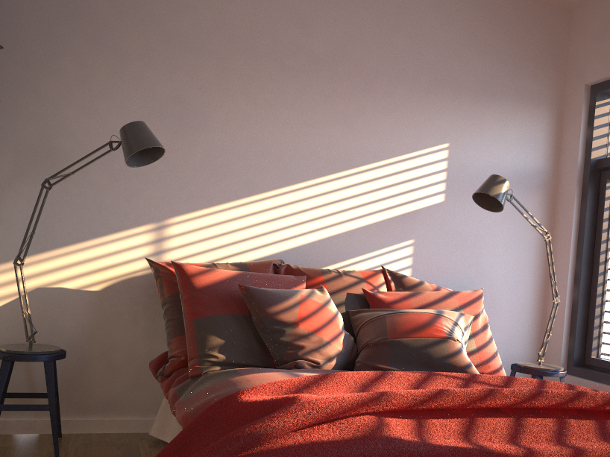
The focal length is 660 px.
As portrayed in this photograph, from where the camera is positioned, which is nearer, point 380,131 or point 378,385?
point 378,385

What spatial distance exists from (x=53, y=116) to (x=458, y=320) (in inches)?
93.6

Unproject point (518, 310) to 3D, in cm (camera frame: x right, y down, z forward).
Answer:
(146, 56, 444)

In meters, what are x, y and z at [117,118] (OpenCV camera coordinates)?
(-1.01, -0.59, 3.69)

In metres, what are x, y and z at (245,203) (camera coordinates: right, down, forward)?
(-0.34, -0.14, 3.88)

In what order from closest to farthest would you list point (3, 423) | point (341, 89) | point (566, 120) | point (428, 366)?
point (428, 366) → point (3, 423) → point (341, 89) → point (566, 120)

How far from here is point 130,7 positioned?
3729 millimetres

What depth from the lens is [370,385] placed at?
2.28m

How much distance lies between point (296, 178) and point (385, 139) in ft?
2.09

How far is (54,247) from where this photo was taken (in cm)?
356

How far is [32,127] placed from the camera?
140 inches

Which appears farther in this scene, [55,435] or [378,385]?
[55,435]

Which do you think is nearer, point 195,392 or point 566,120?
point 195,392

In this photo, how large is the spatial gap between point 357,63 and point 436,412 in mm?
2594

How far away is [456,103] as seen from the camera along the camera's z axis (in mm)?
4326

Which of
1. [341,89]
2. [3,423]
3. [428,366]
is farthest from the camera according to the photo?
[341,89]

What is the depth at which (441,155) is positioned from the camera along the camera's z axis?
429cm

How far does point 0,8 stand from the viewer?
3.53 m

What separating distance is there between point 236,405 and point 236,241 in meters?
1.79

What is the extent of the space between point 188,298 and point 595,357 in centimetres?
274

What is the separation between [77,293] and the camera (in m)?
3.59

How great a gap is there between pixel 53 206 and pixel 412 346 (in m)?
2.02

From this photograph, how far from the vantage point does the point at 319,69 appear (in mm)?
4050
